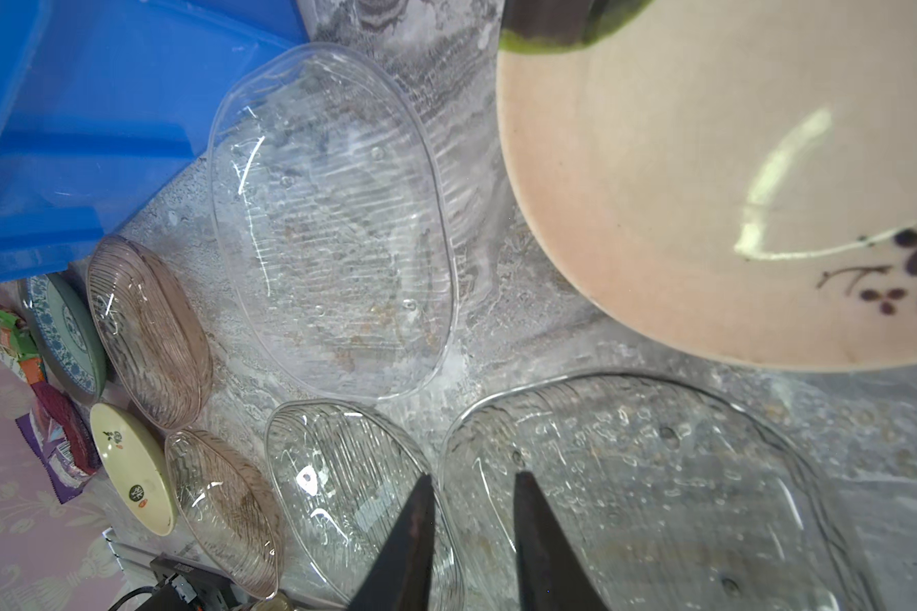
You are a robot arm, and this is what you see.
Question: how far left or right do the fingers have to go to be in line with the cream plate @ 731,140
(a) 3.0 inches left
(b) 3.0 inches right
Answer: b

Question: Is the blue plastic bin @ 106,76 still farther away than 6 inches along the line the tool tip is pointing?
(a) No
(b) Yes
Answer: a

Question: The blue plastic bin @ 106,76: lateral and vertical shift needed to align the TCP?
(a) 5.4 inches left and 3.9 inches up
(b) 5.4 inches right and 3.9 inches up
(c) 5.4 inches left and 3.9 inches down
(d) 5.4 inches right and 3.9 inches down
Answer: a

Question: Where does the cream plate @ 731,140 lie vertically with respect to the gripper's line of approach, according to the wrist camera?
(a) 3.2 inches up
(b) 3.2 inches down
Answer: a

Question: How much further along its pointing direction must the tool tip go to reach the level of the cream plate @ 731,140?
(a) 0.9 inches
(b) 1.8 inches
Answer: b

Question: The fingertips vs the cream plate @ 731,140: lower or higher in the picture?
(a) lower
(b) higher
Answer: a

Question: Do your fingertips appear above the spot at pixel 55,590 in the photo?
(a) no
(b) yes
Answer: b

